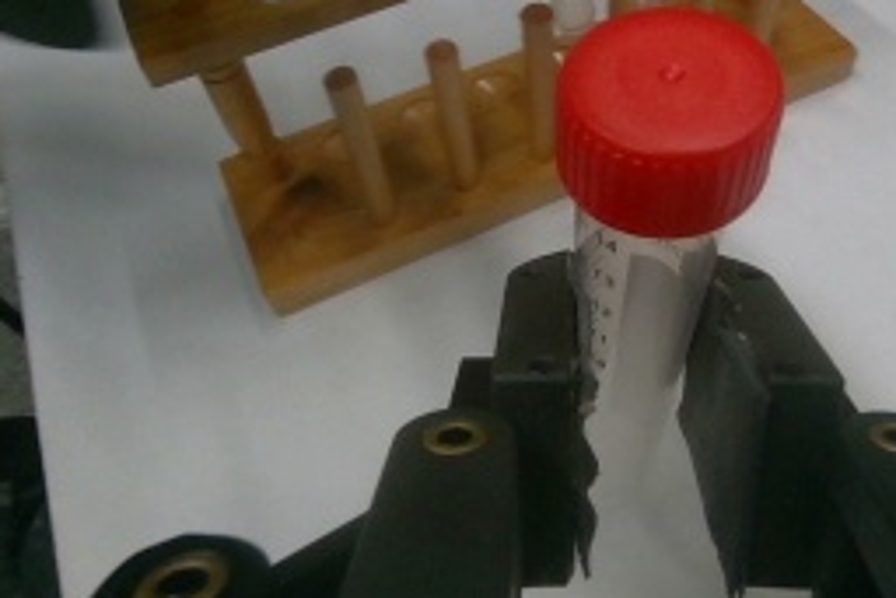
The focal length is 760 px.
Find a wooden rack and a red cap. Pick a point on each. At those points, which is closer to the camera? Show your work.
Wooden rack: pixel (362, 190), depth ~ 24.3 cm
Red cap: pixel (670, 96), depth ~ 5.6 cm
Depths: 5.6 < 24.3
Closer to the camera: red cap
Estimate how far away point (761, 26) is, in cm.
27.4
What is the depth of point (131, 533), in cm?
21.1
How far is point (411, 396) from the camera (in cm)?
23.4
